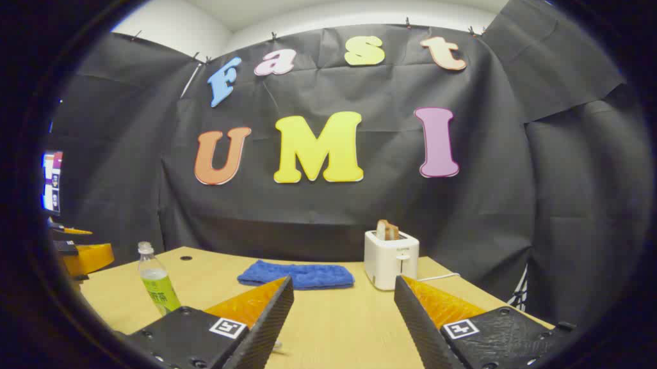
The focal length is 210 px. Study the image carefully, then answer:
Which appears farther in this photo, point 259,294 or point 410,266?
point 410,266

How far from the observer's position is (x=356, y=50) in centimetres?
84.4

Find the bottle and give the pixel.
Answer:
(157,279)

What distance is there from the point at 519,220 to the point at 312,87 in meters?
1.08

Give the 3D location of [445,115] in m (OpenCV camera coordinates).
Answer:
(0.438, -0.304, 0.654)

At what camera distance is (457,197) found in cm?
62.8

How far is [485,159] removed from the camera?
58.5 centimetres

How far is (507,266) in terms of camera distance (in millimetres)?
491

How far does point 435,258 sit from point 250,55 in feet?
5.11

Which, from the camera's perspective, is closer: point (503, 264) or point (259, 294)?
point (259, 294)

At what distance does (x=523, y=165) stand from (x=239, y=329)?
90.2cm

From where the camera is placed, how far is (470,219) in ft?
1.97

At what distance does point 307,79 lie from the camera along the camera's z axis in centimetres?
86.3

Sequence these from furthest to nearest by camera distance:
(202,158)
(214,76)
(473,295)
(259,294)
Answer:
(214,76)
(202,158)
(473,295)
(259,294)

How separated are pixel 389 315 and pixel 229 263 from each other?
602 millimetres

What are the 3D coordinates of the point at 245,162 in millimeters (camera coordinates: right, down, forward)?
(-350, -104, 817)

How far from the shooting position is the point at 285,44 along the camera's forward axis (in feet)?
3.12

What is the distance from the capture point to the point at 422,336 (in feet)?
0.23
